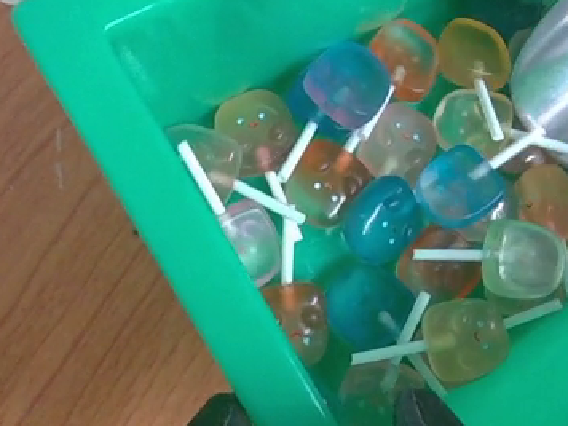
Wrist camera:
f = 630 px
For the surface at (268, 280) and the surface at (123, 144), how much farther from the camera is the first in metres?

0.064 m.

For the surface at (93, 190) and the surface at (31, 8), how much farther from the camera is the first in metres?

0.069 m.

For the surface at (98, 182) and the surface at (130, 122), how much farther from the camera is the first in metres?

0.070 m.

